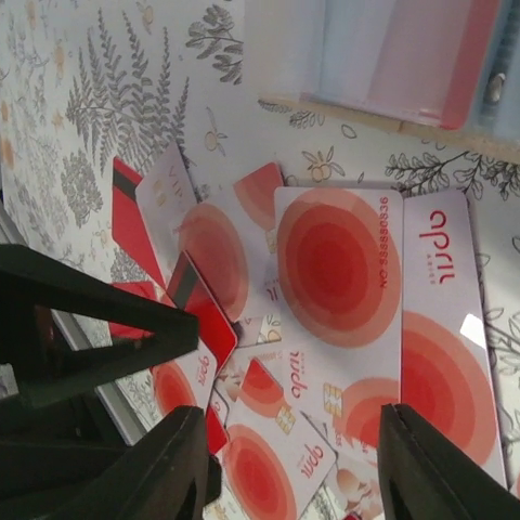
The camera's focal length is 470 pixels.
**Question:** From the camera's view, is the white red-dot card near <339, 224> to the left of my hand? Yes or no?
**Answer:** no

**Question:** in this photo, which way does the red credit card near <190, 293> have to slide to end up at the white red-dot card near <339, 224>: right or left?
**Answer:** right

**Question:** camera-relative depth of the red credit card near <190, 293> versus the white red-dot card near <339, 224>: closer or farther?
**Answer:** farther

